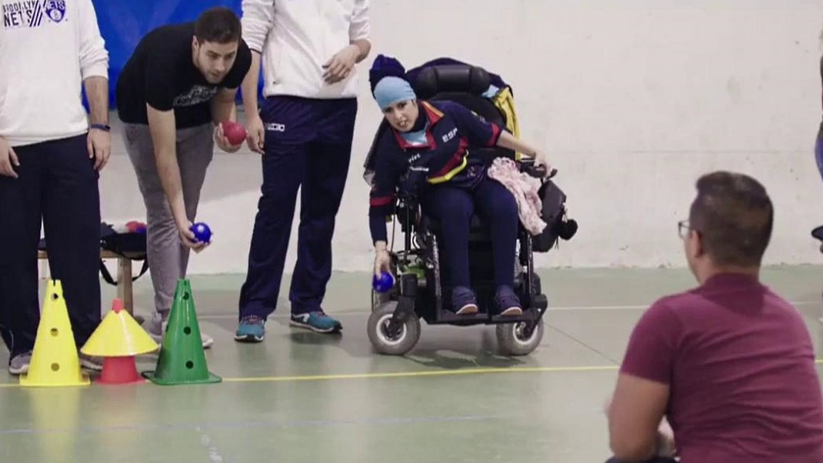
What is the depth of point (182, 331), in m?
8.453
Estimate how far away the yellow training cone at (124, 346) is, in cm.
837.5
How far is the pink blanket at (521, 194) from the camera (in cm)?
915.6
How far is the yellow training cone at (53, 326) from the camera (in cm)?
832.0
